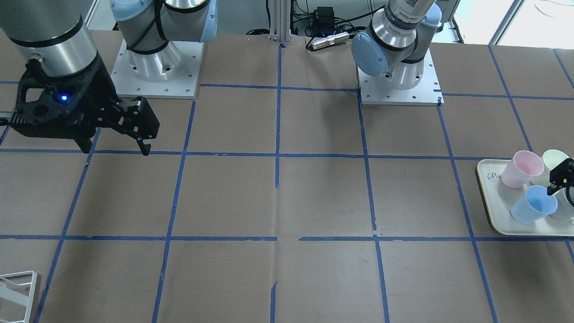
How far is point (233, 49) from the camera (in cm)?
115.9
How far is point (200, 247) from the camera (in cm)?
83.4
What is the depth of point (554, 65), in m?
1.200
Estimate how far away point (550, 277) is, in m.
0.838
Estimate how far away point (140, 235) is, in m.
0.840
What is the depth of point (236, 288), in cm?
79.4
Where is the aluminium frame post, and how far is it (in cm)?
(280, 6), 109.0 cm
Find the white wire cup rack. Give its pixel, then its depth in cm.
(1, 304), 74.6 cm
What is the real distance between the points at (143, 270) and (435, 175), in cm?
75.7
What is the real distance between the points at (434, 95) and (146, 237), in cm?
89.2
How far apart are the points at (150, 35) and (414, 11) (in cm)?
66.1
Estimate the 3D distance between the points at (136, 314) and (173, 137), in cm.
46.1
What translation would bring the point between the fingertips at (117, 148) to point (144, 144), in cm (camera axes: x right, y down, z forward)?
5.1, -0.5, -2.1
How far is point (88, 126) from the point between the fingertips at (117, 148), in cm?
17.1
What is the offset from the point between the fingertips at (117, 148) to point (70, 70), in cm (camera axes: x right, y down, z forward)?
3.1, -7.2, -16.2
